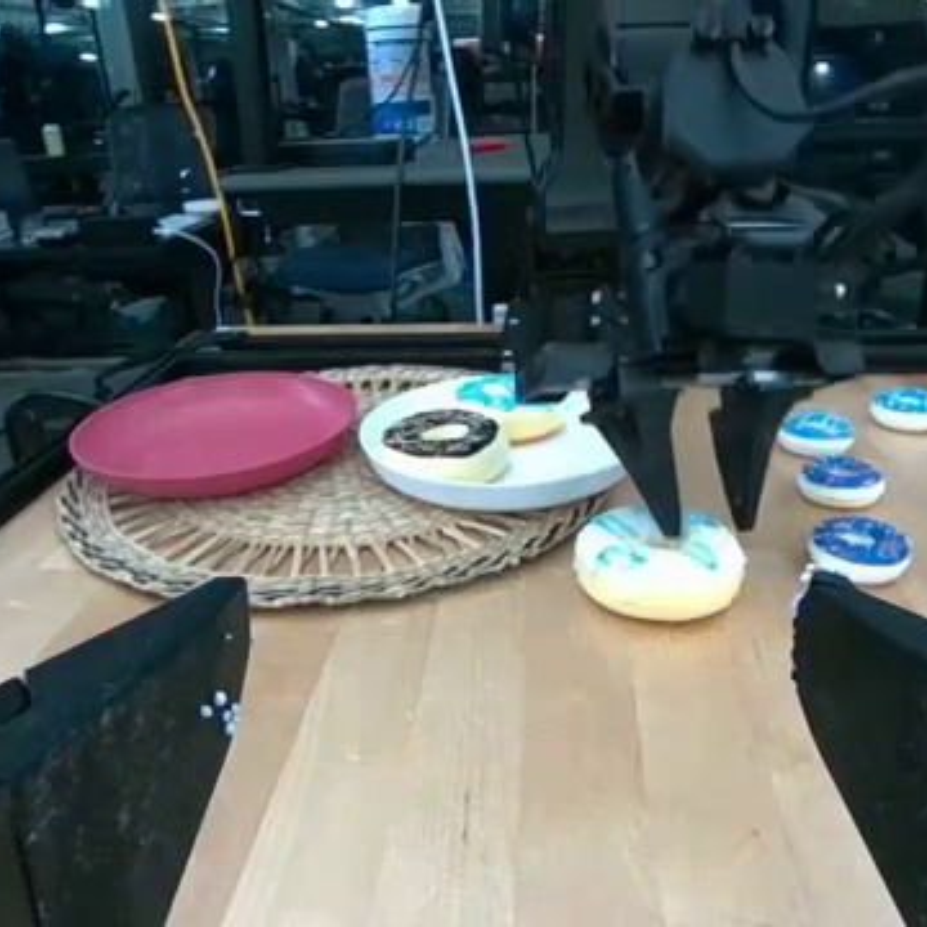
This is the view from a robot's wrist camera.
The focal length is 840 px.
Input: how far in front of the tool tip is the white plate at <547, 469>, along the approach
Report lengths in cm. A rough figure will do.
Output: Roughly 38 cm.
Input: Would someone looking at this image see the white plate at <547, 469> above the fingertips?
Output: Yes.
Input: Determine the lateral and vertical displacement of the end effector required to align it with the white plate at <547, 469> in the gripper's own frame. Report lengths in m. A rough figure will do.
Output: Right 0.05 m and down 0.12 m.
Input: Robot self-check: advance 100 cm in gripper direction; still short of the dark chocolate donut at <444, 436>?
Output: No.
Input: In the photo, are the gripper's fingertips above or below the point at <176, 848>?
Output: Above.
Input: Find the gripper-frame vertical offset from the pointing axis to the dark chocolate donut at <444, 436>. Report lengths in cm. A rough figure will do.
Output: Down 10 cm.
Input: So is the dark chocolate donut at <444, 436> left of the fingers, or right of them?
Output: Left.
